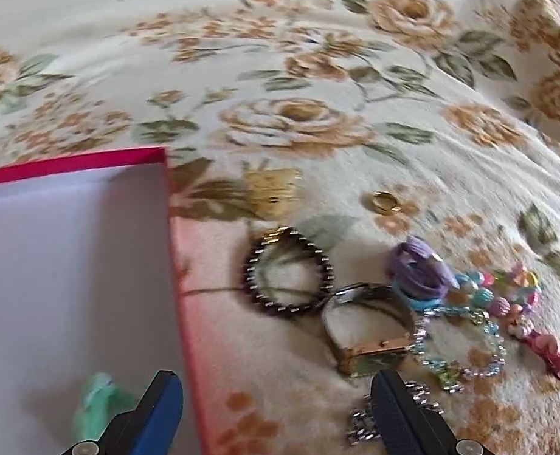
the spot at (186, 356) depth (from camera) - 17 cm
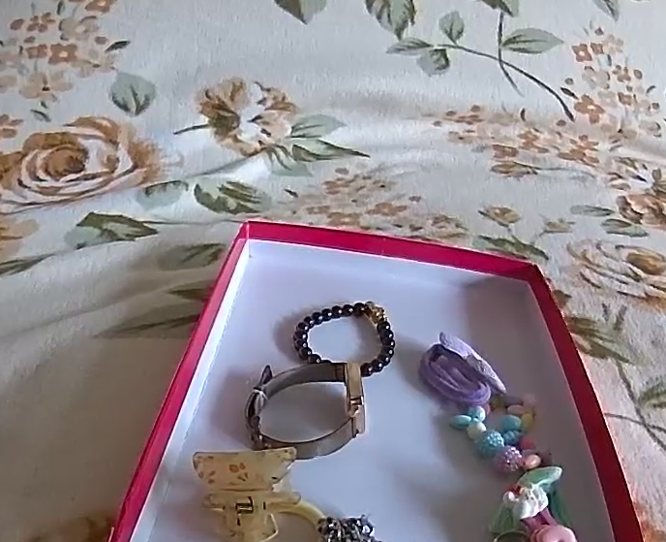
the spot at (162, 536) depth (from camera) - 22 cm
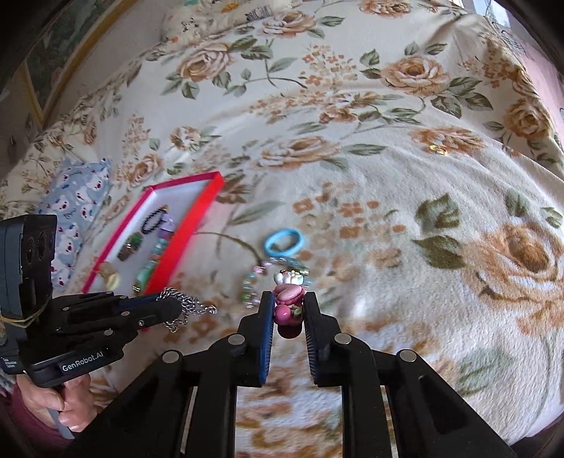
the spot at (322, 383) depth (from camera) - 7 cm
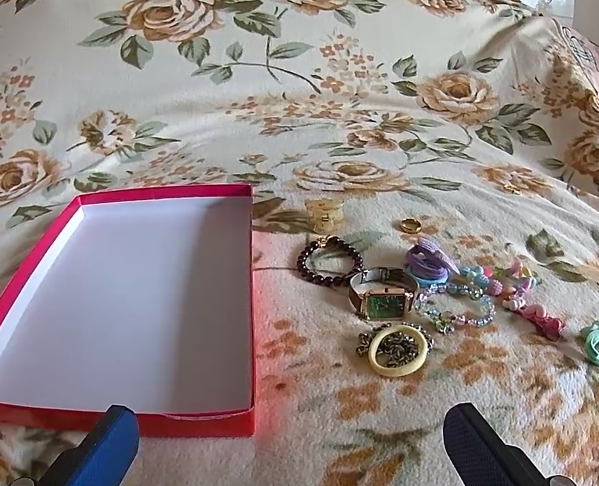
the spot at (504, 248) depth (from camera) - 35 cm
